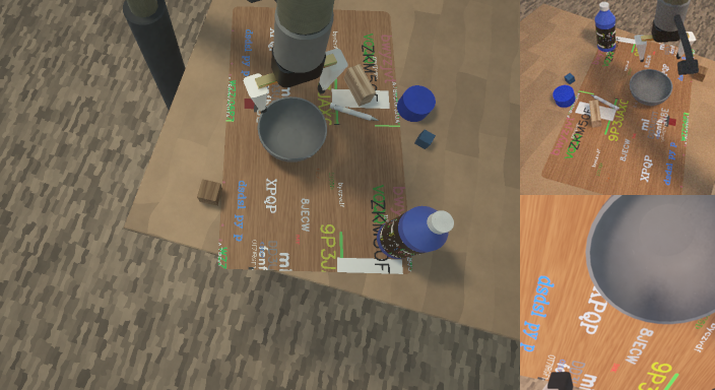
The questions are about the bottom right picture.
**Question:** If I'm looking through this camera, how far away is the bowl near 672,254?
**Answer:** approximately 26.2 centimetres

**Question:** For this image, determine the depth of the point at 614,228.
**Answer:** approximately 23.9 centimetres

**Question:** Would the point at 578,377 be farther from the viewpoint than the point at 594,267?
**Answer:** yes

